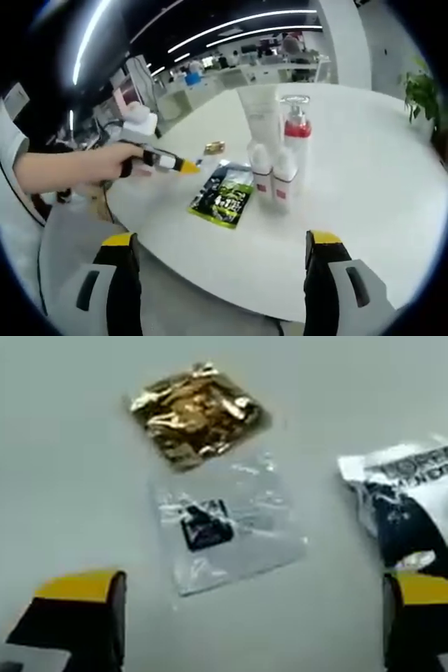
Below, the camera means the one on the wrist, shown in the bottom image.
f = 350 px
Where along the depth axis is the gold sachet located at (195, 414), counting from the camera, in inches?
7.8 in
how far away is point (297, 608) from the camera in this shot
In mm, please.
154 mm
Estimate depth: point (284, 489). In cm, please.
18.0 cm
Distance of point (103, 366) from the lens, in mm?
219 mm
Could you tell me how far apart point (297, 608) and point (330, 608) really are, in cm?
1.5 cm
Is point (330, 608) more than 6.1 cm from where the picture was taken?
yes
